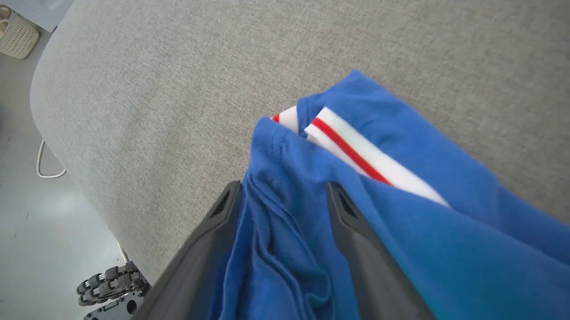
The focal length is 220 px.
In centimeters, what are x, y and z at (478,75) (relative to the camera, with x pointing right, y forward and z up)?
(10.6, 11.5, 4.6)

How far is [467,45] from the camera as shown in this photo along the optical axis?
121 mm

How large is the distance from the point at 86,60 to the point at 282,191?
30.9 cm

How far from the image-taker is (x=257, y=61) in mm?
160

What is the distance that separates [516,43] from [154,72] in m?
0.26

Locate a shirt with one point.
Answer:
(445, 249)

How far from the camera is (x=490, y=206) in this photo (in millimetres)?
86

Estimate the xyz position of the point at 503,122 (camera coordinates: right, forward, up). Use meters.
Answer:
(0.111, 0.106, 0.019)

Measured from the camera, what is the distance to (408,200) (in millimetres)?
90

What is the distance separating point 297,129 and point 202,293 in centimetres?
8.6

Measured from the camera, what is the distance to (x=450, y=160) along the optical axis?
0.09 m

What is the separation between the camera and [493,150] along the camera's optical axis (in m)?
0.10

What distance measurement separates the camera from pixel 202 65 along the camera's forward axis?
0.18m

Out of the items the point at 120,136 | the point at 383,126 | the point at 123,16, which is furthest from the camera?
the point at 123,16

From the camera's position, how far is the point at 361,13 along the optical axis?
14.6 cm

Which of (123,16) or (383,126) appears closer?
(383,126)

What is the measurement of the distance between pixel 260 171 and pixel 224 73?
0.320ft

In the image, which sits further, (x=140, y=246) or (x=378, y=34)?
(x=140, y=246)
